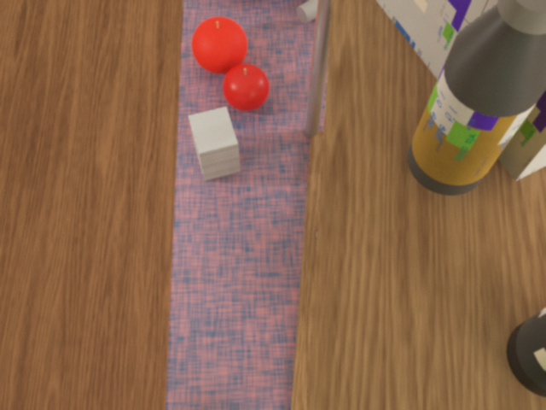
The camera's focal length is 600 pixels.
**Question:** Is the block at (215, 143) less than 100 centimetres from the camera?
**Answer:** yes

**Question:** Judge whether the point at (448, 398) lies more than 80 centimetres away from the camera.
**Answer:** no

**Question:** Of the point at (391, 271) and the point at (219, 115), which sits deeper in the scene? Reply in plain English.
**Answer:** From the camera's viewpoint, the farther of the point at (391, 271) and the point at (219, 115) is the point at (219, 115).

